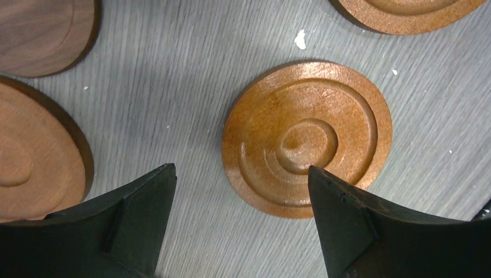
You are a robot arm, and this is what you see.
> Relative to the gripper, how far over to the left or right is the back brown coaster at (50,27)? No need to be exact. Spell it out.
Left four inches
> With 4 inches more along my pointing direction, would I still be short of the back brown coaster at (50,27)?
No
